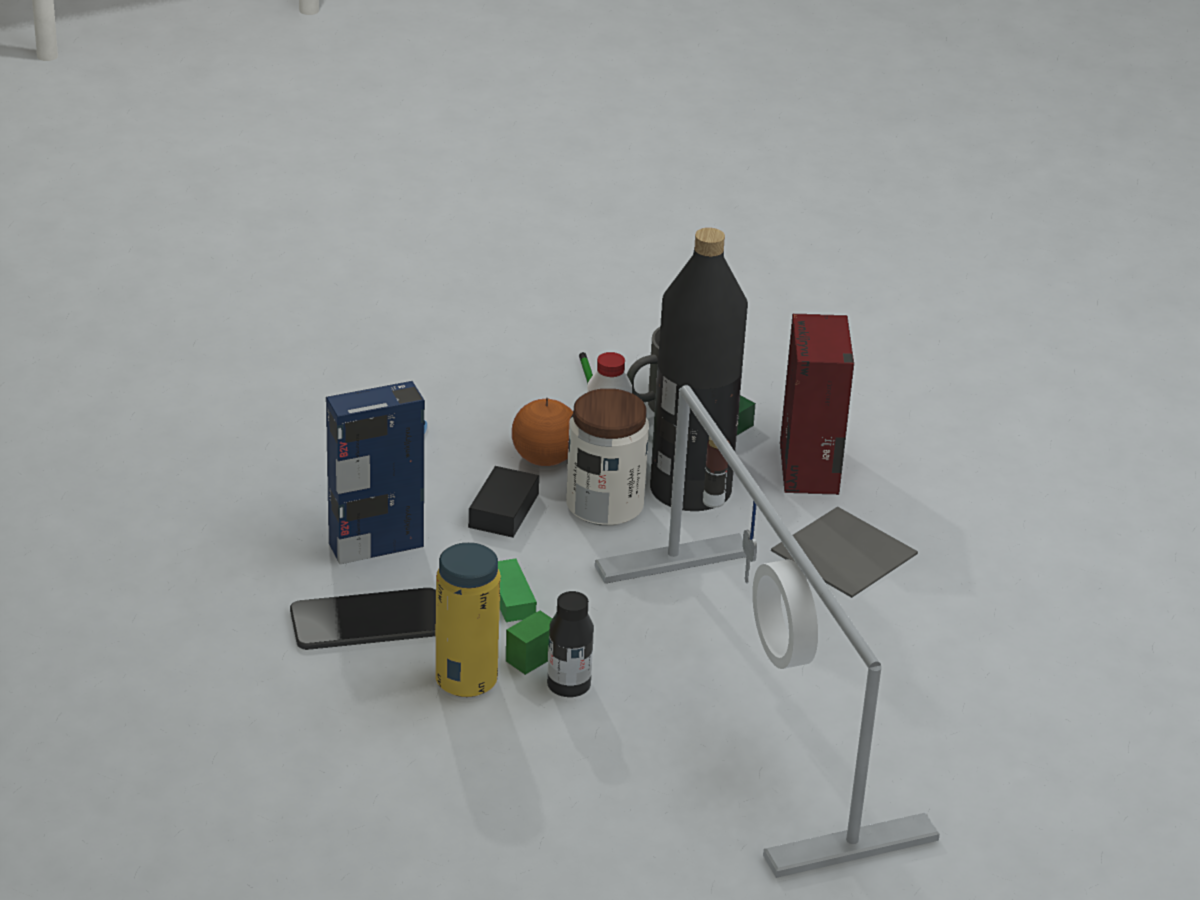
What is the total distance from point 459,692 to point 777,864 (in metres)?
0.367

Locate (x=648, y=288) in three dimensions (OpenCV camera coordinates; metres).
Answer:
(0.058, -0.193, 3.170)

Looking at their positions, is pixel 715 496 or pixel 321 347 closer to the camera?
pixel 715 496

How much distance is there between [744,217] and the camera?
331.9 cm

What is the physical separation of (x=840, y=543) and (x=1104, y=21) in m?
1.373

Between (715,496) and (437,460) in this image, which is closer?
(715,496)

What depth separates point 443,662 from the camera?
2.518 m

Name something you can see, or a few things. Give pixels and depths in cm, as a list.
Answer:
- box (503, 501): 275.8 cm
- battery (715, 477): 256.5 cm

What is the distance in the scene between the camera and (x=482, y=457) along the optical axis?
2867mm

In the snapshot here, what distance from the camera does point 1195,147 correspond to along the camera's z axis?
352.4cm

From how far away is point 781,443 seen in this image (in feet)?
9.481

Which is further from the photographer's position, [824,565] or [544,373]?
[544,373]

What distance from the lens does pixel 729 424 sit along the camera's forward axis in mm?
2756

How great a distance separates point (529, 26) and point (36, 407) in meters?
1.121

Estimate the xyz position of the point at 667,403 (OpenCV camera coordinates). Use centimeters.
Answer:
(7.0, -4.8, 274.2)

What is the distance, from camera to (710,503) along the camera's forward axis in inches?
101.70

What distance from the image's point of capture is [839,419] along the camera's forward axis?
2.781 metres

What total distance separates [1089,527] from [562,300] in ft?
2.301
